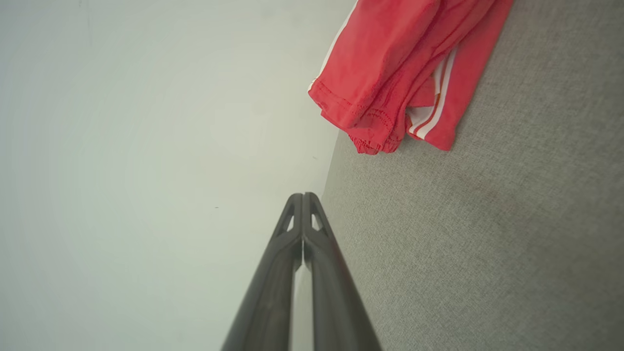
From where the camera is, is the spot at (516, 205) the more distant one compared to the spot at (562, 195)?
Yes.
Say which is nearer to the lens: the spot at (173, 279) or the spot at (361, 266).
spot at (361, 266)
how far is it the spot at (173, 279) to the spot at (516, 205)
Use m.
0.857
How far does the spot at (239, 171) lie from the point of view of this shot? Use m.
0.619
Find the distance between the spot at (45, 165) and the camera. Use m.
0.570
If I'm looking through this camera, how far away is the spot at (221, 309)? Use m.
0.809
